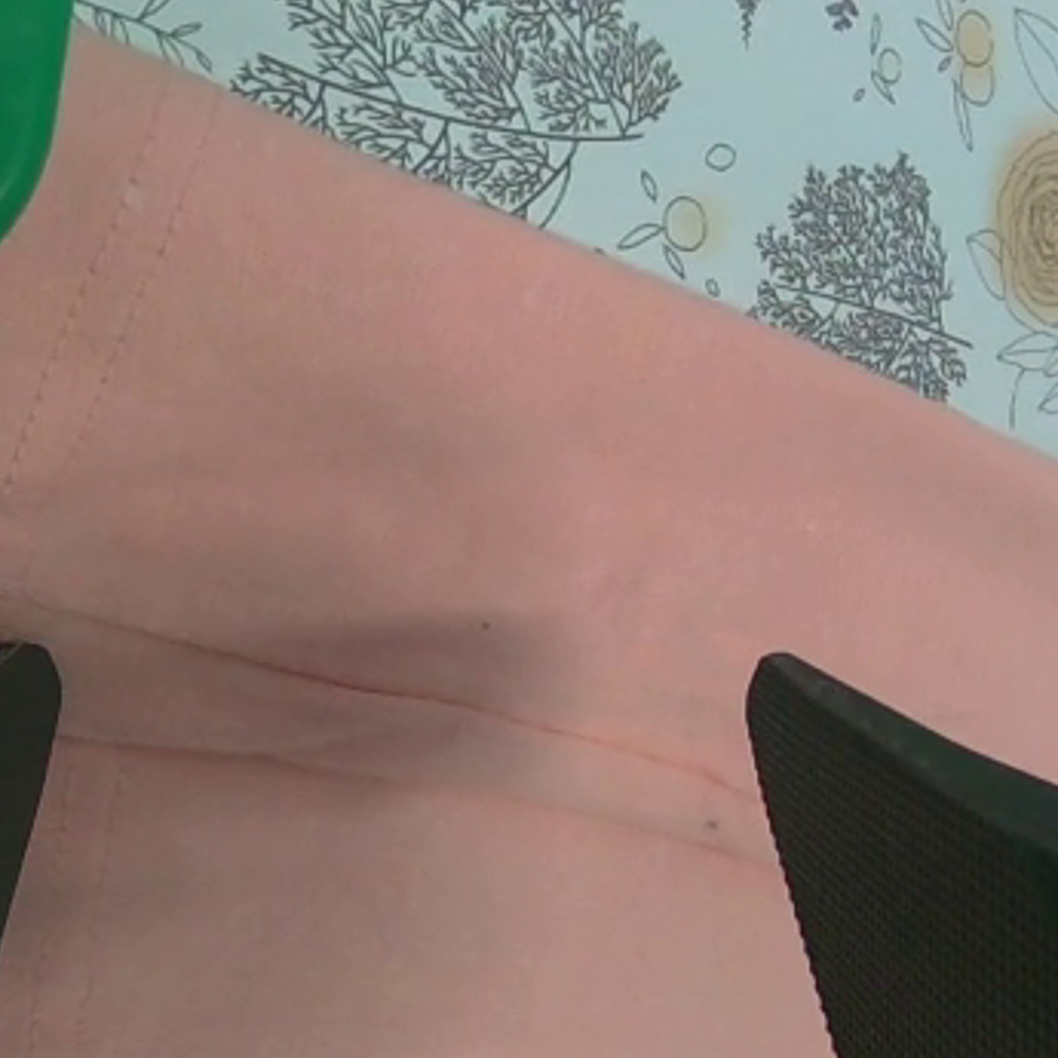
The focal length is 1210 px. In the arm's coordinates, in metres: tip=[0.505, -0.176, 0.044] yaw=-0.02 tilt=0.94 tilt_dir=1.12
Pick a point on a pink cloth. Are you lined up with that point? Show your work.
Pink cloth: pixel (403, 522)
Where the gripper would land if lowered straight down: (307, 650)
Offset right in the picture ≈ 0.014 m
Offset up in the picture ≈ 0.018 m
Picture right, in the arm's axes = (cos(yaw), sin(yaw)) = (cos(-0.02), sin(-0.02)) = (1.000, -0.020)
Picture up, in the arm's axes = (-sin(yaw), cos(yaw)) = (0.020, 1.000)
Move = offset right × picture right + offset up × picture up = 0.014 × (1.000, -0.020) + 0.018 × (0.020, 1.000) = (0.014, 0.018) m
Target = tip + move = (0.505, -0.176) + (0.014, 0.018) = (0.519, -0.158) m
Length of the move = √(0.014² + 0.018²) = 0.023 m
Lined up (within 0.02 m)? 0.023 ≥ 0.02, so no
